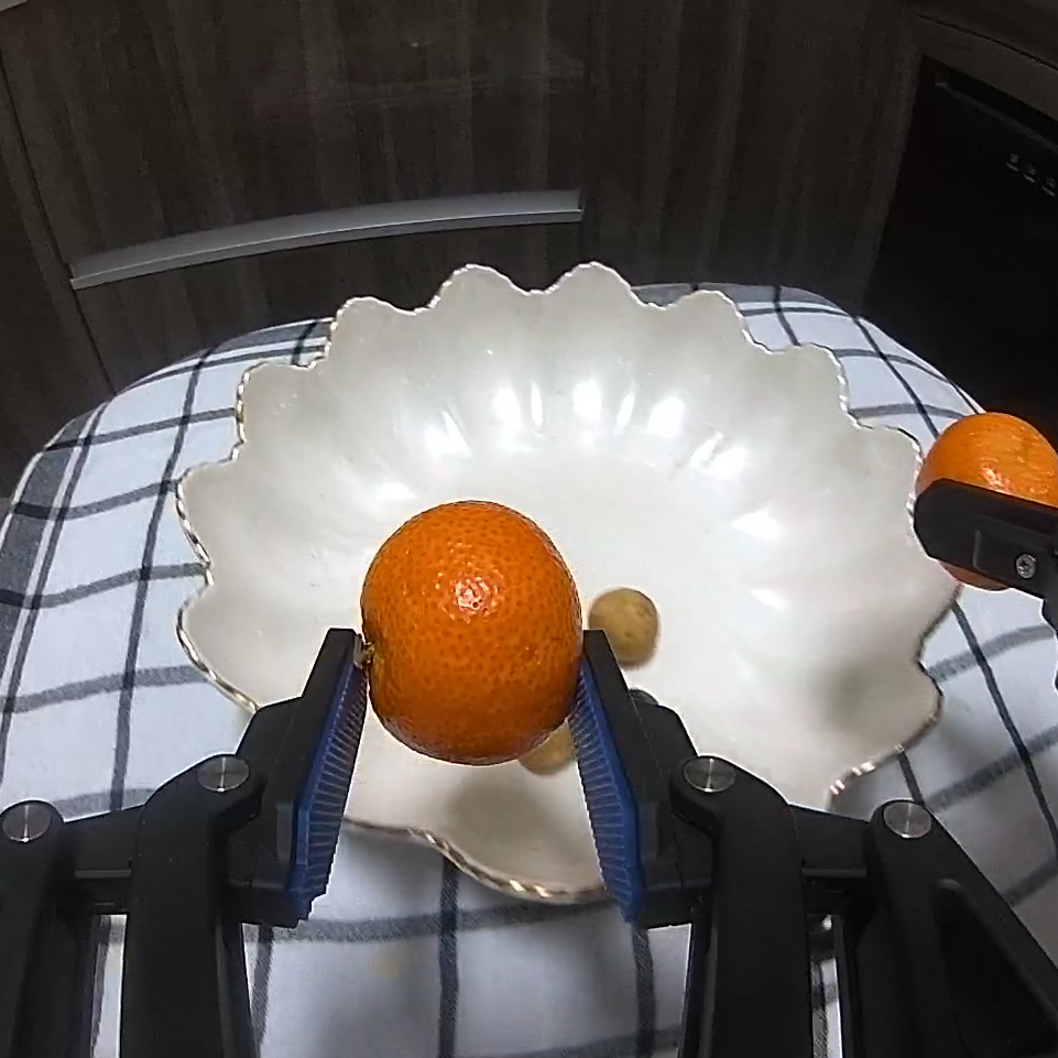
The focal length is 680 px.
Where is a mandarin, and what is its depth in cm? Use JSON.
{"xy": [470, 631], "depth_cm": 9.5}
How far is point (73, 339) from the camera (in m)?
0.703
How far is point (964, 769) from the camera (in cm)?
19.4
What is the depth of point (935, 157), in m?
0.554
